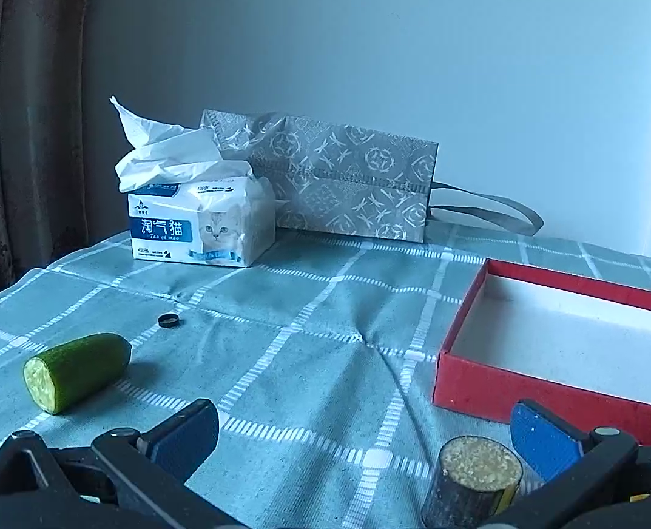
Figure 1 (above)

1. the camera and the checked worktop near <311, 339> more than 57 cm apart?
No
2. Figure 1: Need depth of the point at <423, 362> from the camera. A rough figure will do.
28 cm
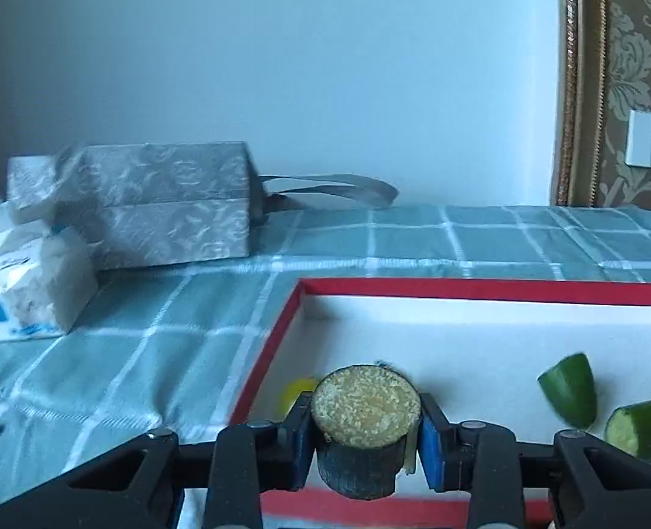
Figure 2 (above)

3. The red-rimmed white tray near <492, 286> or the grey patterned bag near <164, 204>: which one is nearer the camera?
The red-rimmed white tray
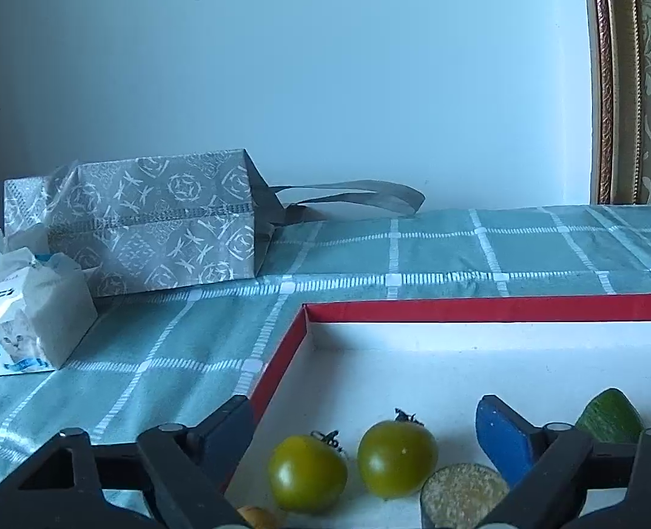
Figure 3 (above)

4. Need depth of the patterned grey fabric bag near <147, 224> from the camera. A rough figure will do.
41 cm
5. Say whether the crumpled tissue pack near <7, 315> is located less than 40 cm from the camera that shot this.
Yes
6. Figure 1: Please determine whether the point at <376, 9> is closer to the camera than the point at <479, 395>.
No
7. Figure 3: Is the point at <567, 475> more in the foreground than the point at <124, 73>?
Yes
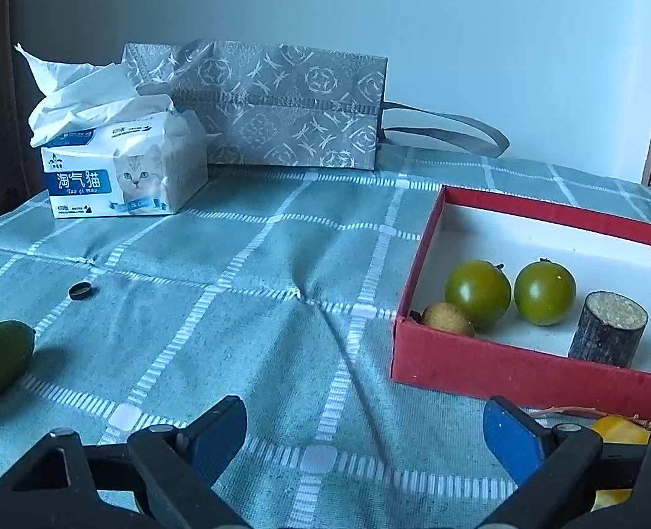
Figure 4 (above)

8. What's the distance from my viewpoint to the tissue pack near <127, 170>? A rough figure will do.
33 cm
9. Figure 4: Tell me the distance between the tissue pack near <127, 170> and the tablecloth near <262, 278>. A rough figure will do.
16 cm
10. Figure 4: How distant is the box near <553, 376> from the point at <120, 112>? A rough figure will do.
36 cm
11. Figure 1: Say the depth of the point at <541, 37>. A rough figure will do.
63 cm
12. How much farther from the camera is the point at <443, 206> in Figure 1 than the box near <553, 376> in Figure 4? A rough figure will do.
43 cm
